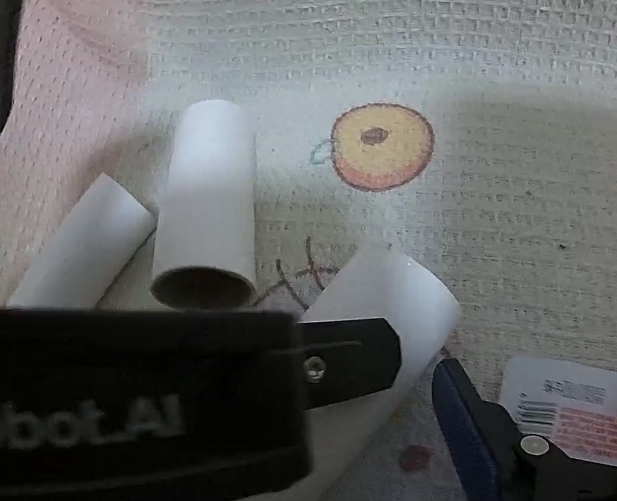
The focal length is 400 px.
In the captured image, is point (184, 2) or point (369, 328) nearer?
point (369, 328)

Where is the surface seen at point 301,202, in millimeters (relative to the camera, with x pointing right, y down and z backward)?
(-3, -17, -143)

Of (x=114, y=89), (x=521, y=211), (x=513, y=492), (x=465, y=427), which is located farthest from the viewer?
(x=114, y=89)

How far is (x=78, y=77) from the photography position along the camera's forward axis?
0.703 ft

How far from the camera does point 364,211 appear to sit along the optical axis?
13.3cm

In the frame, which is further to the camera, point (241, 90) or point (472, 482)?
point (241, 90)

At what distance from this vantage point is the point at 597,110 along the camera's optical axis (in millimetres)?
123

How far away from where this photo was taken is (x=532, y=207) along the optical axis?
0.114 metres

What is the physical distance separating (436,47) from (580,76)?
0.070 meters

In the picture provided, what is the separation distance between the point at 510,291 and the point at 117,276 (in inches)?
6.14

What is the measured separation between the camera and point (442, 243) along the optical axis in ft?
0.387

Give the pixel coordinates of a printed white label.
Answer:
[585,413]

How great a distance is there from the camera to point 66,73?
209 mm

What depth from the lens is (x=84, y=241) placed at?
15.9 cm

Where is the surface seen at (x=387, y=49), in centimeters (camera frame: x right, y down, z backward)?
(3.8, -9.8, -17.6)

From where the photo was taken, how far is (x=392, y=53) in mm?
173

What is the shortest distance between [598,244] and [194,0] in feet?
0.764

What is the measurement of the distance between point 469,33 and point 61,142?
242 millimetres
